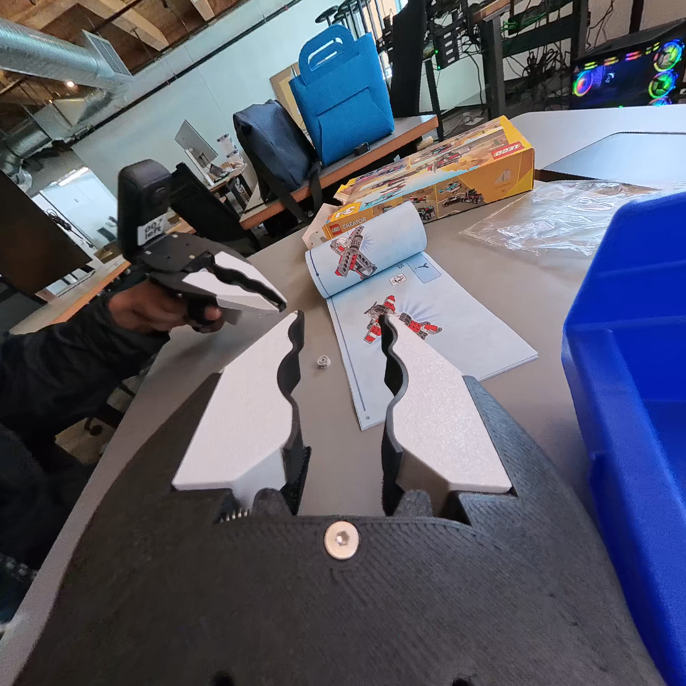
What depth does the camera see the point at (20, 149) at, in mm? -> about 4573 millimetres
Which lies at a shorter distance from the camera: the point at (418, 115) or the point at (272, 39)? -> the point at (418, 115)
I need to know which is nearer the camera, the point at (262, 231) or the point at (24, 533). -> the point at (24, 533)
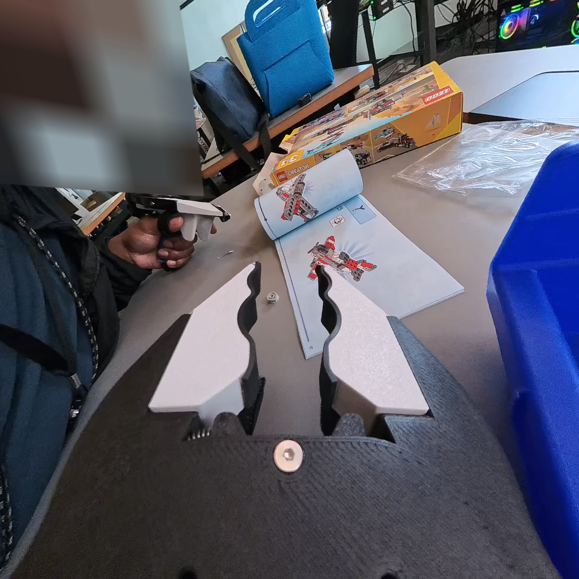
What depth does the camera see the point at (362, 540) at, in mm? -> about 41 millimetres
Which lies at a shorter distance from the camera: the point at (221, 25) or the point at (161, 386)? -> the point at (161, 386)
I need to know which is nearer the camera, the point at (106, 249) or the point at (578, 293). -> the point at (578, 293)
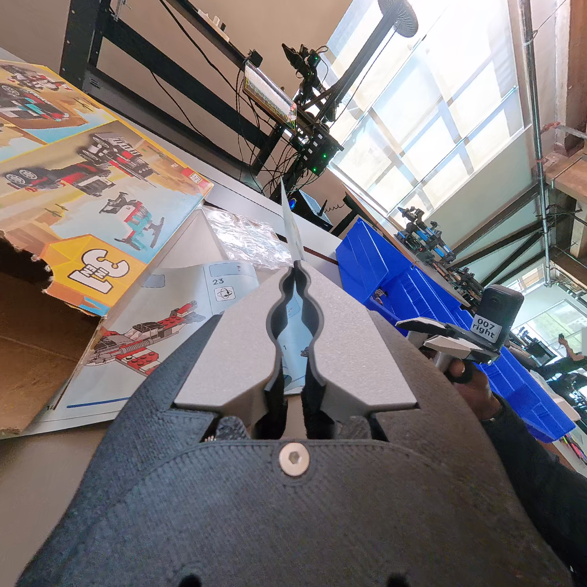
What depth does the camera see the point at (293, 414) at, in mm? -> about 222 millimetres
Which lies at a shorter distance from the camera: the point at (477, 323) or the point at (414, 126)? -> the point at (477, 323)
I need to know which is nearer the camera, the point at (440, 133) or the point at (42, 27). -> the point at (42, 27)
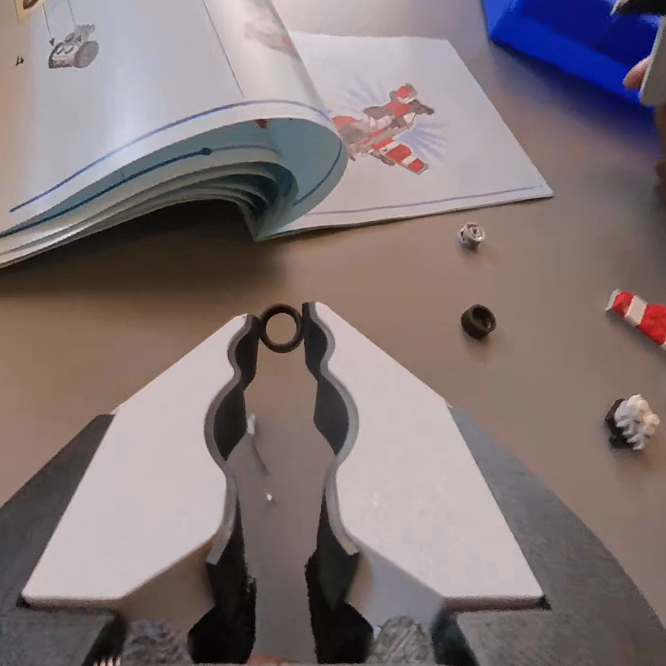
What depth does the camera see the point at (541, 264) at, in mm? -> about 276 millimetres
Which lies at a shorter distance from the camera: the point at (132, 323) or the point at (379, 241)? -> the point at (132, 323)
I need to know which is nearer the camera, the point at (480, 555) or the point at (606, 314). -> the point at (480, 555)
